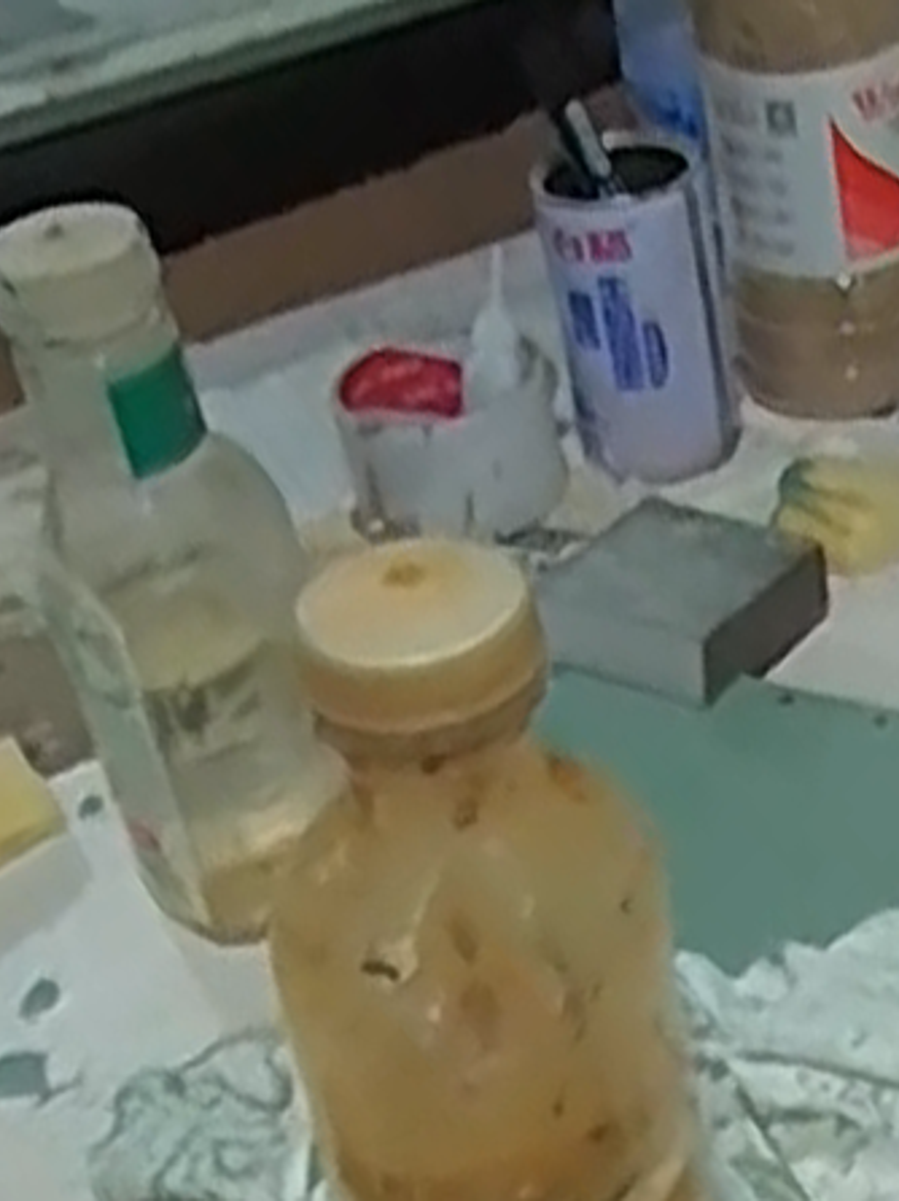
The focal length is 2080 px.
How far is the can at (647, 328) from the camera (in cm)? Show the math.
Edges: (603, 133), (674, 483)
True size ≈ 13.5 cm
Size in the image = √((674 - 603)² + (483 - 133)²) = 357 px
Distance = focal length · true size / size in the image = 2080 · 13.5 / 357 = 78.7 cm
